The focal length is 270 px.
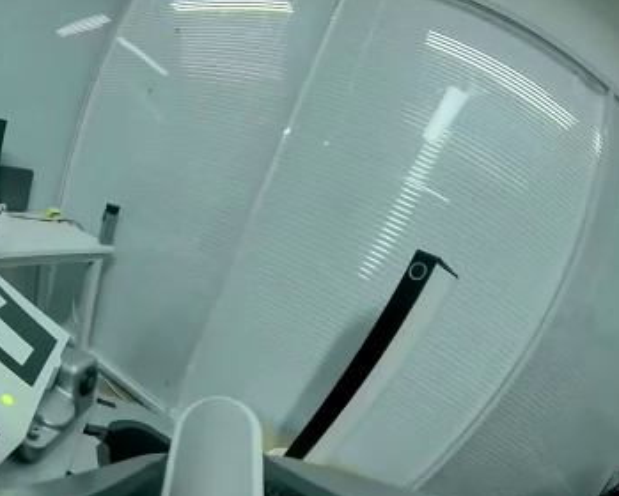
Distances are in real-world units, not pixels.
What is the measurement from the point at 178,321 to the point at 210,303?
192mm

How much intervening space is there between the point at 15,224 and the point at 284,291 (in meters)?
1.294

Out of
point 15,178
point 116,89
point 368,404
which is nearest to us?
point 368,404

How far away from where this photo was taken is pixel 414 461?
91.9 centimetres

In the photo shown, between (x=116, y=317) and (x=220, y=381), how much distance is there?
2.203 feet

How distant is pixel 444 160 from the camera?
0.990 meters

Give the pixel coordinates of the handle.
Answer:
[203,434]

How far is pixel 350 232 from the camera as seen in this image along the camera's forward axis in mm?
1017

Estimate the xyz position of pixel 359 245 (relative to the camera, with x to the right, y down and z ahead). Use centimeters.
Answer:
(17.6, -1.1, 101.1)

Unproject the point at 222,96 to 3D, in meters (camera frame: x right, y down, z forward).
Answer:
(-0.322, -0.662, 1.095)

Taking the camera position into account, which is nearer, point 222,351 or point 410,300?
point 410,300

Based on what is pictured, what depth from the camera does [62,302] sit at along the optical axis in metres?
1.156

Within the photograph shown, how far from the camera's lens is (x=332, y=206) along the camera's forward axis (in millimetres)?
1028

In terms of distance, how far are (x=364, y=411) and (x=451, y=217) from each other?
704 mm

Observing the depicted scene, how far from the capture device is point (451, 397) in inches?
36.46

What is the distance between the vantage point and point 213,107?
109.5 cm

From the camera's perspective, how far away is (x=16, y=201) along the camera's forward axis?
914 millimetres

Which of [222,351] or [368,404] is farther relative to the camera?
[222,351]
